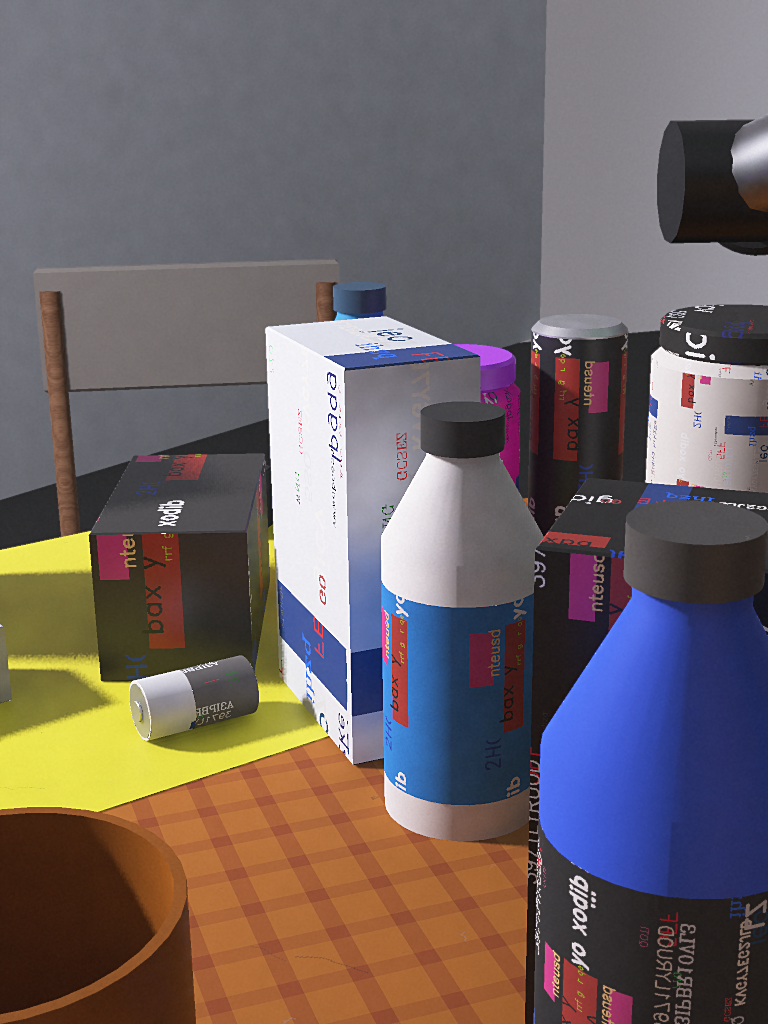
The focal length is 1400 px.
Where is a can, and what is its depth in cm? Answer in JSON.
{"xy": [574, 408], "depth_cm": 76.4}
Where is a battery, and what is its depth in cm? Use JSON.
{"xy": [193, 697], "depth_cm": 59.2}
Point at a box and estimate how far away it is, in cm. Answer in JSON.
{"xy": [346, 499], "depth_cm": 53.7}
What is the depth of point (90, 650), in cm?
68.7
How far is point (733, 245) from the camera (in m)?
0.976
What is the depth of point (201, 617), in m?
0.643
